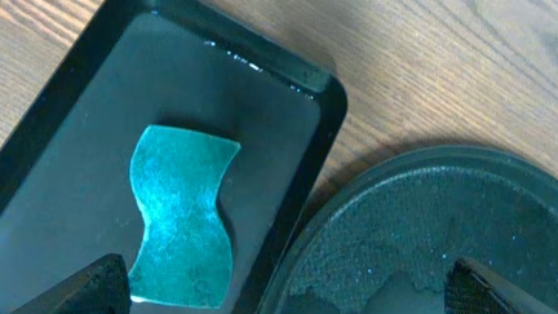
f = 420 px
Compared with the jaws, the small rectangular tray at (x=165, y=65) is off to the left.
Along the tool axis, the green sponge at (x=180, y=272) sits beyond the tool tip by 0.131 m.
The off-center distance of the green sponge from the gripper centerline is 0.069 m left.
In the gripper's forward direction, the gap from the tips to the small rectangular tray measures 0.244 m.
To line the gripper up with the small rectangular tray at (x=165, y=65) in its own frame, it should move 0.095 m left and 0.026 m down.
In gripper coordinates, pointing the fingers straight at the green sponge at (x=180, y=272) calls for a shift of 0.069 m left and 0.129 m down.
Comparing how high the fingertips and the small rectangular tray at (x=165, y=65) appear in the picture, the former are lower.
